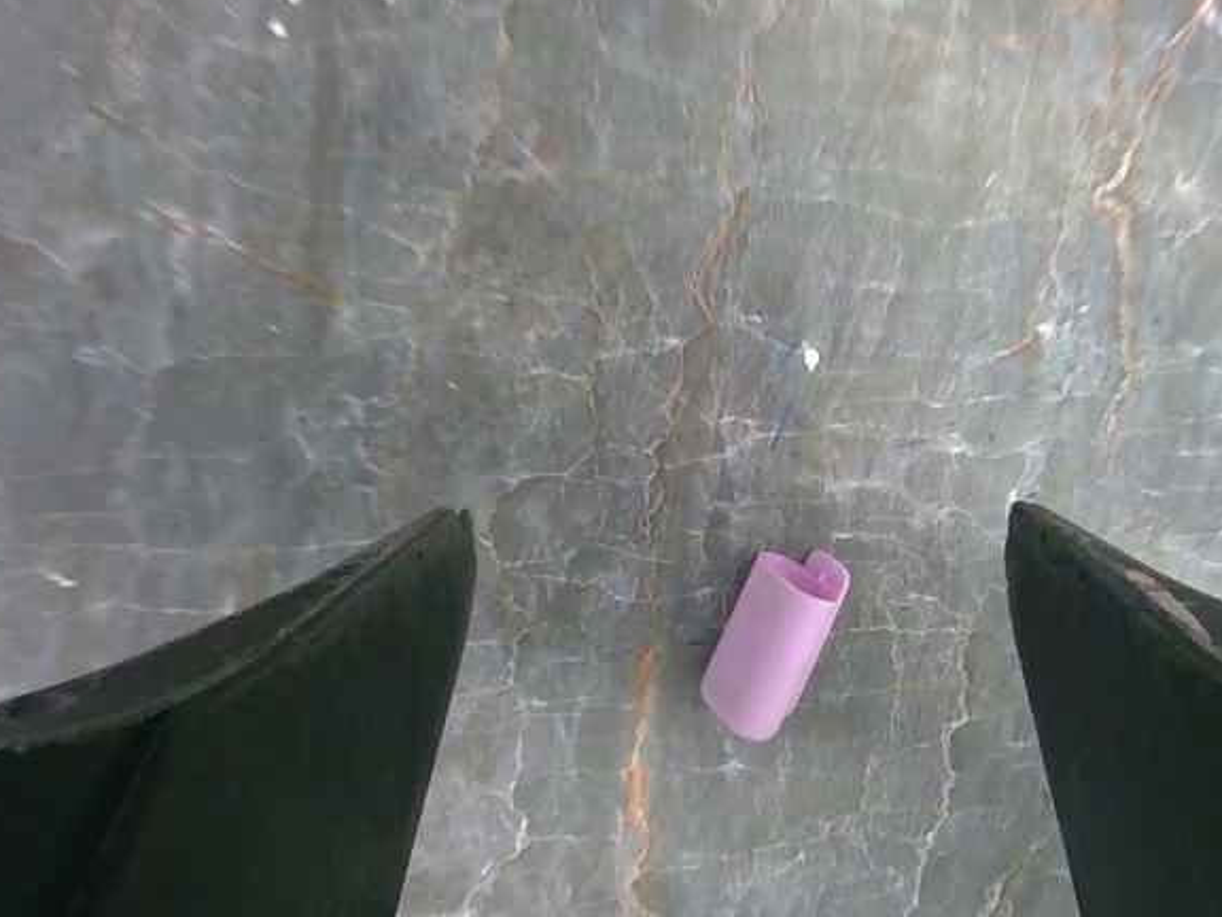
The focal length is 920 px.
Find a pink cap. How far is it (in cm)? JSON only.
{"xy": [781, 625], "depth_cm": 21.0}
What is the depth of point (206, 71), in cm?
18.3
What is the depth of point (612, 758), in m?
0.23
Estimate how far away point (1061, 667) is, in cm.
12.2
